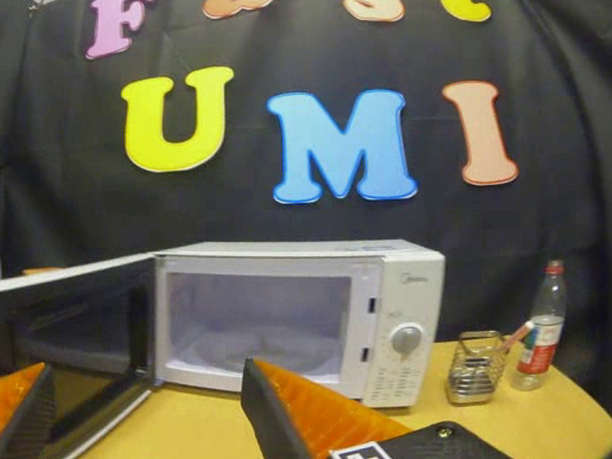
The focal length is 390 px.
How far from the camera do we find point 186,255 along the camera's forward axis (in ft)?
1.588

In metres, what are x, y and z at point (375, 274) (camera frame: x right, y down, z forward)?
(0.084, 0.059, 0.454)

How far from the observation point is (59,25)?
3.220 ft

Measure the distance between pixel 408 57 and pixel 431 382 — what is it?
0.840m

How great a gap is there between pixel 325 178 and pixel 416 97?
0.340 m

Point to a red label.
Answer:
(544,336)

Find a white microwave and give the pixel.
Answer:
(294, 314)

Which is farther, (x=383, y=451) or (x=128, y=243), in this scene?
(x=128, y=243)

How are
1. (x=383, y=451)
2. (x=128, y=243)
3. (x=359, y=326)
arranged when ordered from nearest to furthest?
1. (x=383, y=451)
2. (x=359, y=326)
3. (x=128, y=243)

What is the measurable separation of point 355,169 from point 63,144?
811 millimetres

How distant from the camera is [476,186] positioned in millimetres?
875

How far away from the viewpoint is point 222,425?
0.414 meters

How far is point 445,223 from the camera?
2.859ft

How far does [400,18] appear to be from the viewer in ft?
3.045

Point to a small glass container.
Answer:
[475,367]

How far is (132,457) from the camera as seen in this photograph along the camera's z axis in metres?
0.313

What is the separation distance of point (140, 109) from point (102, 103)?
136mm

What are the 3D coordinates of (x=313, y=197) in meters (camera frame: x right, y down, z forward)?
(0.019, -0.082, 0.888)

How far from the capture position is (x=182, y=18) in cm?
96.2
